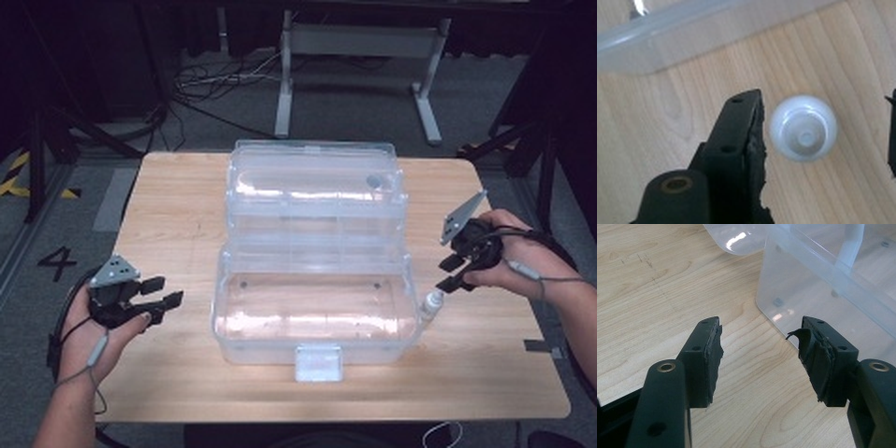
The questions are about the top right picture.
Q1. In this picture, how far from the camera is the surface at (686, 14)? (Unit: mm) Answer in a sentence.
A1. The distance between the camera and the surface at (686, 14) comes out to 119 mm.

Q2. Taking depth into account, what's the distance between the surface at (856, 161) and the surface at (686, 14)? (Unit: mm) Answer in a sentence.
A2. From the surface at (856, 161) to the surface at (686, 14) it is 137 mm.

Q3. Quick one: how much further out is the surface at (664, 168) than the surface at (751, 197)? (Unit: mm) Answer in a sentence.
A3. Taking the surface at (751, 197) as the reference, the surface at (664, 168) is farther away by 146 mm.

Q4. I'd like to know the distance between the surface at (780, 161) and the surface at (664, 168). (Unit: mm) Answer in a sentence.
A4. A string stretched from the surface at (780, 161) to the surface at (664, 168) would measure 67 mm.

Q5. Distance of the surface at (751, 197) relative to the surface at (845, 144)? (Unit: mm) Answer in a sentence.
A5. Between the surface at (845, 144) and the surface at (751, 197), the distance is 144 mm.

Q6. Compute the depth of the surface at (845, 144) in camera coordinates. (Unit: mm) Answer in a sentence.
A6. From where the picture was taken, the surface at (845, 144) is about 211 mm away.

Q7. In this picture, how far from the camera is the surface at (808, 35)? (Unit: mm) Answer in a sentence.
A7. Seen from the camera, the surface at (808, 35) lies at a depth of 210 mm.

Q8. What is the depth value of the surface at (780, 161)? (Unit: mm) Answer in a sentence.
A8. The surface at (780, 161) appears at a camera distance of 216 mm.

